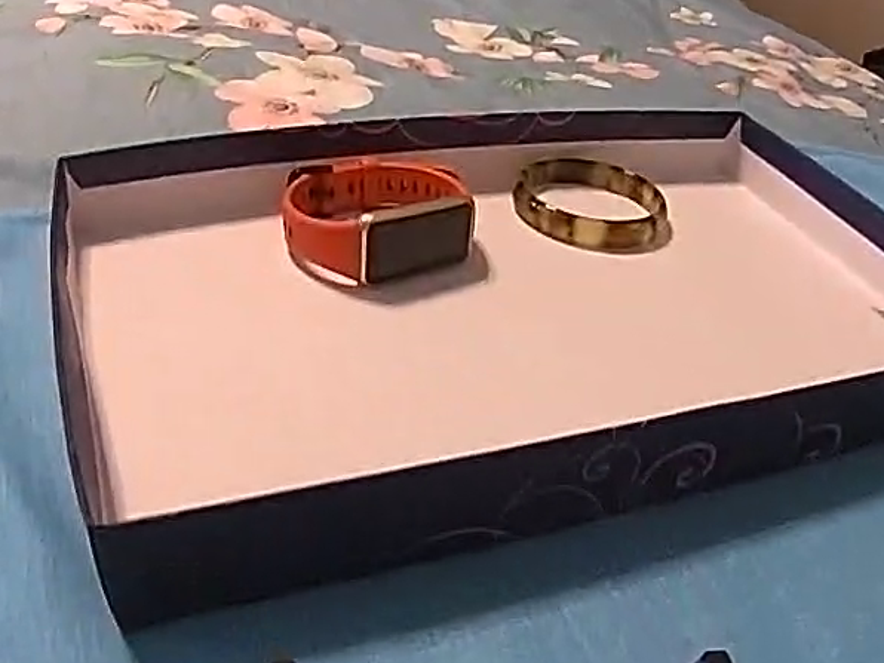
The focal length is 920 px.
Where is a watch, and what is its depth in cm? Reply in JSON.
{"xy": [358, 223], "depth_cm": 27.3}
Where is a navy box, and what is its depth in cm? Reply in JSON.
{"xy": [267, 430], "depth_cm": 23.4}
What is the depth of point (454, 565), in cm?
20.8
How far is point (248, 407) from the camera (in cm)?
23.9
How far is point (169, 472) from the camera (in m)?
0.218
